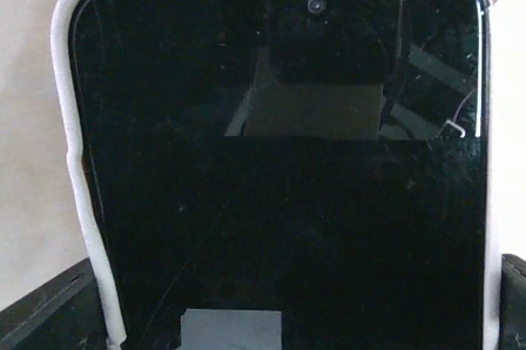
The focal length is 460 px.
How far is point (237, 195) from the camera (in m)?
0.080
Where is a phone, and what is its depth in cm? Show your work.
Position in the image: (275, 100)
Endpoints: (70, 174), (488, 164)
Span in the image = √((488 − 70)² + (174 − 164)²) = 418 px
True span ≈ 7.2 cm
Depth = focal length × true span / span in the image = 460 × 7.2 / 418 = 7.9 cm
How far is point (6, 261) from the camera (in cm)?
11.6
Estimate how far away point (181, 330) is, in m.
0.085
